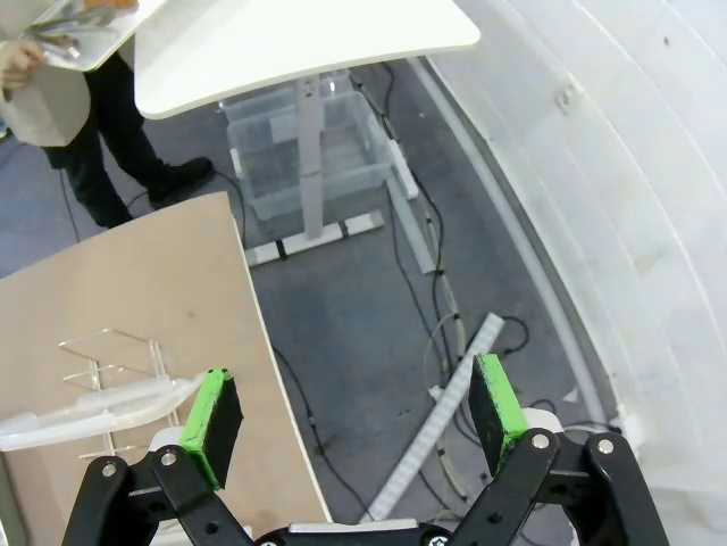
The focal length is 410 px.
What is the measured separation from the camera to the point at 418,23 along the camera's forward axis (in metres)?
0.631

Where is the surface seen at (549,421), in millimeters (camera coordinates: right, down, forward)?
(50, 37, 100)

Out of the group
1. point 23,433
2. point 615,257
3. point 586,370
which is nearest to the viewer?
point 23,433

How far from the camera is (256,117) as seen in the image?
4.698 feet

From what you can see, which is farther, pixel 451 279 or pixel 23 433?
pixel 451 279

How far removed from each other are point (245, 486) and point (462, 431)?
104.0cm

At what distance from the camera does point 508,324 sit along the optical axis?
1.403 metres

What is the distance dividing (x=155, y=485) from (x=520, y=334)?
57.21 inches

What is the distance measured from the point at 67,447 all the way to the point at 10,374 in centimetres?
13.4

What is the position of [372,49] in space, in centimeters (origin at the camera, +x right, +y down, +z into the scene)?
(1.4, -37.4, 59.5)

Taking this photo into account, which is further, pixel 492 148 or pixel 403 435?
pixel 492 148

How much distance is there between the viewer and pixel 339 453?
122.8cm

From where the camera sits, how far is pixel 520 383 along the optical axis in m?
1.339

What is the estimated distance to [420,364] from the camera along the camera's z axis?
1.336m

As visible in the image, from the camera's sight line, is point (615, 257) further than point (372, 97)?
No

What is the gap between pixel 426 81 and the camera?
172.6cm

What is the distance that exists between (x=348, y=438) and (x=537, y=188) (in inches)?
42.42

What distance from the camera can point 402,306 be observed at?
139.7 cm

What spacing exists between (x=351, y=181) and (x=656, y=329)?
3.717 feet

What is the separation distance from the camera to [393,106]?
1.689m

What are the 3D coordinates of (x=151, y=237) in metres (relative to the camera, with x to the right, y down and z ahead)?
(-0.258, -0.055, 0.458)

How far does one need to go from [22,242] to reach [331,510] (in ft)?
5.371

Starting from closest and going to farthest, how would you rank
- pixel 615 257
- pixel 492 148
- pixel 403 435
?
pixel 615 257, pixel 403 435, pixel 492 148
